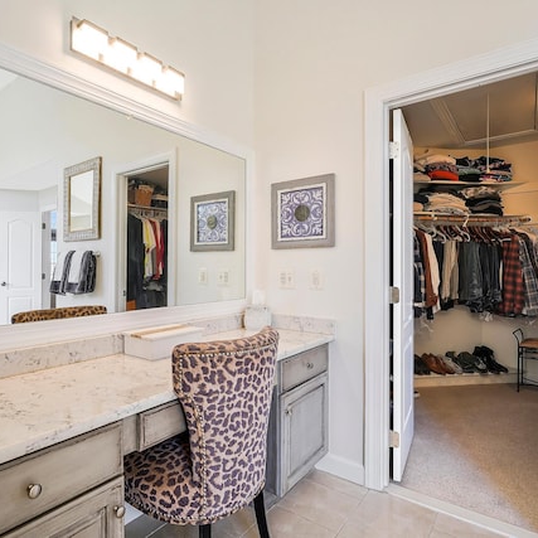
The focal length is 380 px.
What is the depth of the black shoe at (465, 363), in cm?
386.3
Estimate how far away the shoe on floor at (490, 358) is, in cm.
391.2
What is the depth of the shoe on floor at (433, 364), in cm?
380.9
